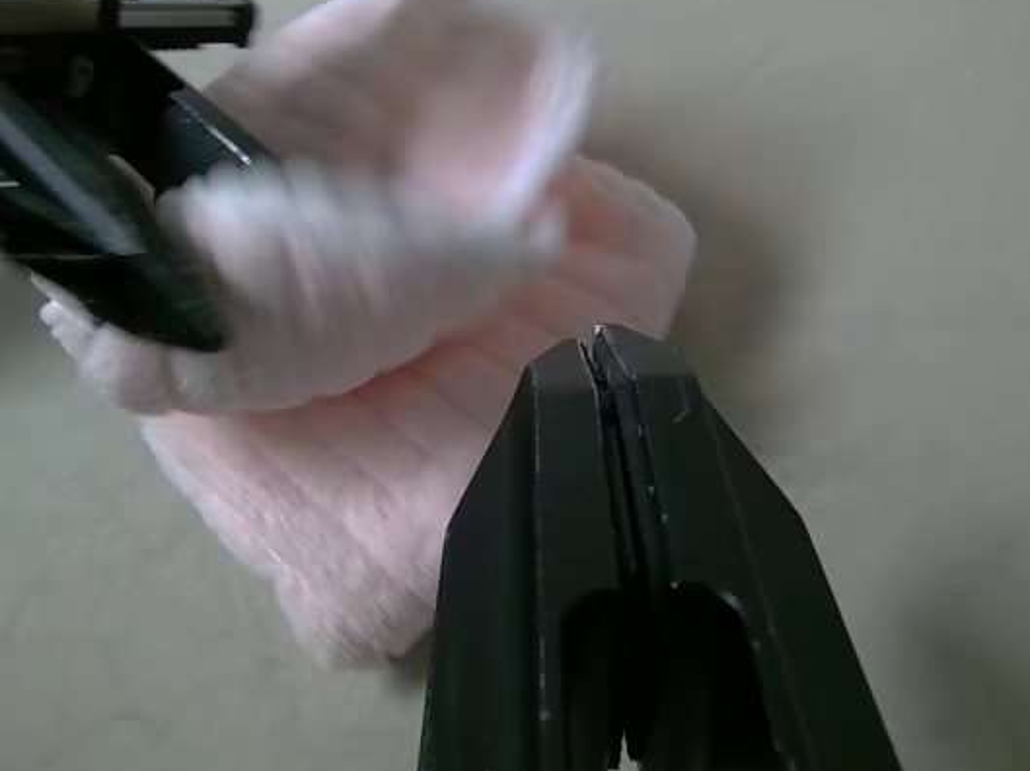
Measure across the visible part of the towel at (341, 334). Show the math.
Physical size ≈ 12.5 cm
Opposite edges: (190, 501), (591, 60)
Apparent size = √((591 − 190)² + (501 − 60)²) = 596 px
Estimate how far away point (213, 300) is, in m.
0.119
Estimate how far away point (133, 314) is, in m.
0.119
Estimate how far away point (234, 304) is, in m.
0.120
